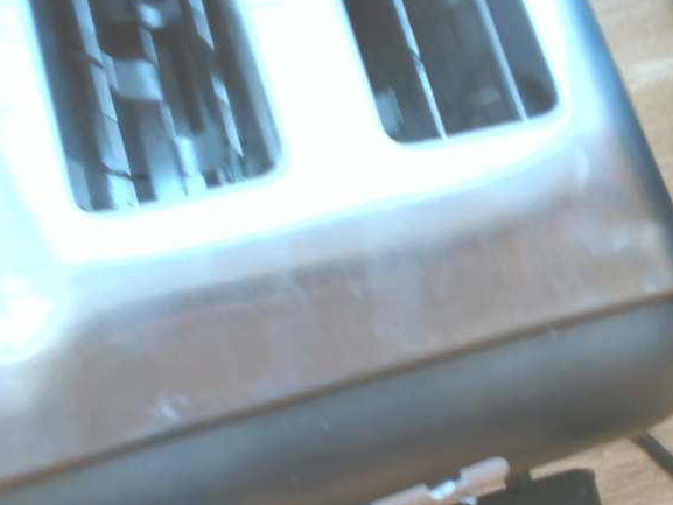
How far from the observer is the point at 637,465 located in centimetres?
30.8

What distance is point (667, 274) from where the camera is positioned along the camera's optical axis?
13.6cm

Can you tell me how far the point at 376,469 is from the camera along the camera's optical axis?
12.8 cm

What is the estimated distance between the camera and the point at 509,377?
12.9 cm

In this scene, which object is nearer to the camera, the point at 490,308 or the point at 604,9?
the point at 490,308

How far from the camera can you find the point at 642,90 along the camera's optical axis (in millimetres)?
355

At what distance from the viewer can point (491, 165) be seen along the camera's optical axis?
13.5 centimetres

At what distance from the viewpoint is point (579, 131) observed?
0.141 meters

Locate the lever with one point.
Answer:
(535, 499)

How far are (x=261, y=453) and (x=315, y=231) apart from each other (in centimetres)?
3.9

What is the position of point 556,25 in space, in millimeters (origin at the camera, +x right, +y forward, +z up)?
(46, 147, 47)

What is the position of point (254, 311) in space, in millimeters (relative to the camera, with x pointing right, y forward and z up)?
(-14, 122, -10)

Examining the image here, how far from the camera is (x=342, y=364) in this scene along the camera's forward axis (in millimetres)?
122

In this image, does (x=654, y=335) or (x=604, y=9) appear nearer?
(x=654, y=335)

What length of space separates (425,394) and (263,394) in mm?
29

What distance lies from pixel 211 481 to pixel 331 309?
0.115 feet

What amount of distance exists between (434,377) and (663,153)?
0.272m
